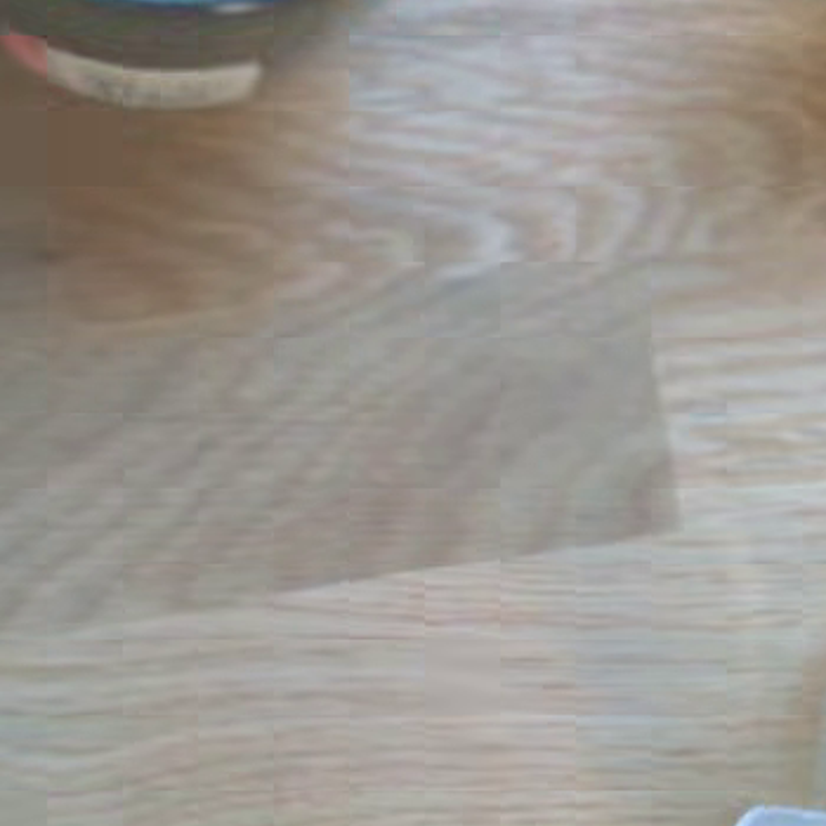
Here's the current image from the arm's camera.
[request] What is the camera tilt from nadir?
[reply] approx. 12 degrees
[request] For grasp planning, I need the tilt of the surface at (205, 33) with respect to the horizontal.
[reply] approx. 86 degrees
